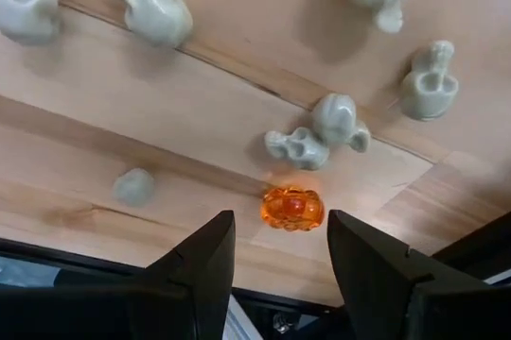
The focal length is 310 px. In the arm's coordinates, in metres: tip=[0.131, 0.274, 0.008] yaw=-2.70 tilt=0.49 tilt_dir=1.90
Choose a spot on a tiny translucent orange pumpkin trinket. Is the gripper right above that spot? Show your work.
Tiny translucent orange pumpkin trinket: at (292, 208)
Spot straight below the gripper: (286, 218)
Gap right in the image ≈ 0.003 m
Gap up in the image ≈ 0.003 m
Image right, in the arm's axes = (cos(yaw), sin(yaw)) = (cos(-2.70), sin(-2.70)) = (-0.904, -0.427)
Image up, in the arm's axes = (-sin(yaw), cos(yaw)) = (0.427, -0.904)
Move = gap right × image right + gap up × image up = 0.003 × (-0.904, -0.427) + 0.003 × (0.427, -0.904) = (-0.001, -0.004) m
New position = tip + move = (0.131, 0.274) + (-0.001, -0.004) = (0.130, 0.270) m
Length of the move = √((-0.001)² + (-0.004)²) = 0.004 m
Lined up (within 0.02 m)? 0.004 < 0.02, so yes
